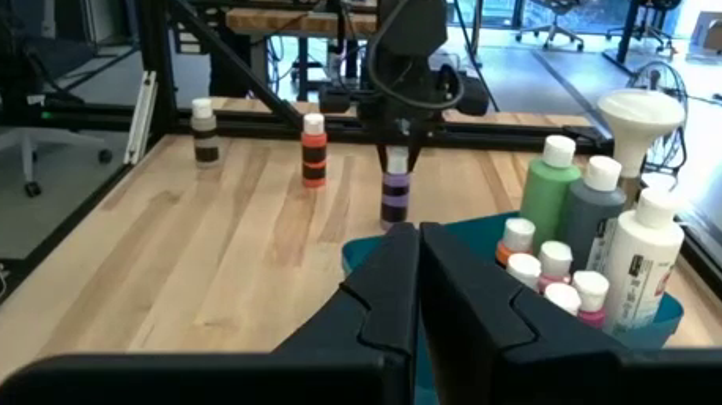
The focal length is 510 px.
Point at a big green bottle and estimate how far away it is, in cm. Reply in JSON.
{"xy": [555, 172], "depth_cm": 48.1}
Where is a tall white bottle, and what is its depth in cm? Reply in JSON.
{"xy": [642, 254], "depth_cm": 39.4}
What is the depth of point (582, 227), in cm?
45.1
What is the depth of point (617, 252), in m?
0.412
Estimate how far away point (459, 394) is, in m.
0.077
